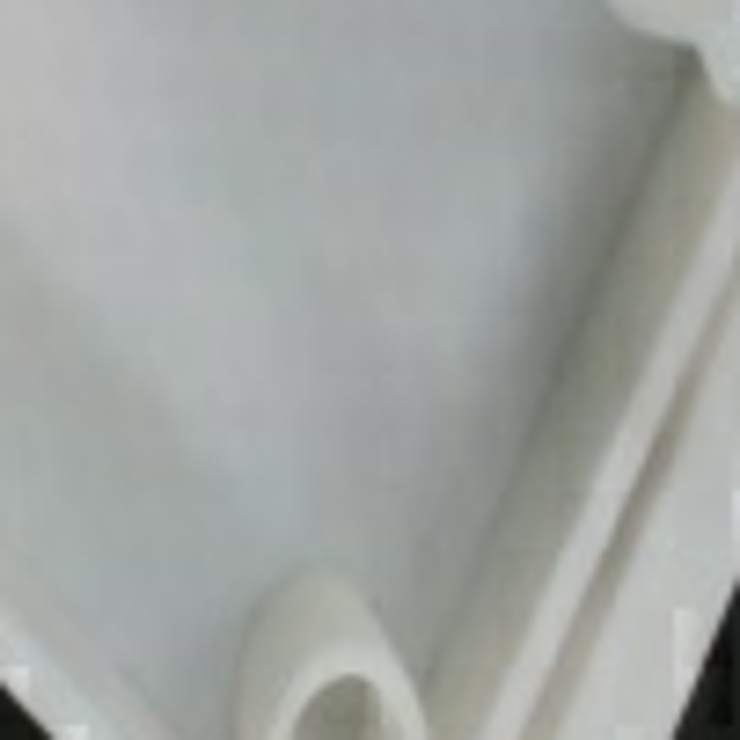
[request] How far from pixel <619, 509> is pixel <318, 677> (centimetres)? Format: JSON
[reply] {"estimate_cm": 5.9}
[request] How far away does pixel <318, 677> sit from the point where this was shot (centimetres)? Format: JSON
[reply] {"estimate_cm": 21.9}
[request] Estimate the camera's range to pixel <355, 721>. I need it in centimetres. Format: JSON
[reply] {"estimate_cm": 23.6}
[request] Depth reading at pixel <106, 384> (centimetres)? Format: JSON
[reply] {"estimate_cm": 22.1}
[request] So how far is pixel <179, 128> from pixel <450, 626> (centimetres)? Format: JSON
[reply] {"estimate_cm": 8.3}
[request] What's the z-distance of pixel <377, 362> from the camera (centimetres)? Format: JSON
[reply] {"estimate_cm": 23.7}
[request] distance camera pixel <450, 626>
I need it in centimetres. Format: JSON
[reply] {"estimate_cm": 24.8}
